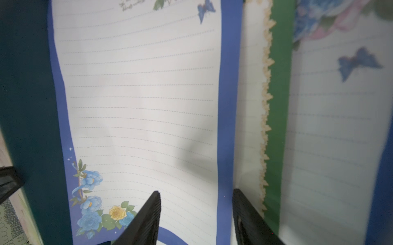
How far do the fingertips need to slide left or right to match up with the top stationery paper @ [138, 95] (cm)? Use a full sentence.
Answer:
The horizontal offset in the image from the tool tip to the top stationery paper @ [138, 95] is 4.6 centimetres to the left.
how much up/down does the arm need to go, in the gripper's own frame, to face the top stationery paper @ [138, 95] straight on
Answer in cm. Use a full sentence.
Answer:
In the wrist camera image, the vertical offset of the top stationery paper @ [138, 95] from the gripper's pointing line is 5.5 centimetres up.
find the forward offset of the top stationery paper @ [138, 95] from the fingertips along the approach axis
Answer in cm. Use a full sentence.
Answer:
The approach-axis offset between the TCP and the top stationery paper @ [138, 95] is 4.3 centimetres.
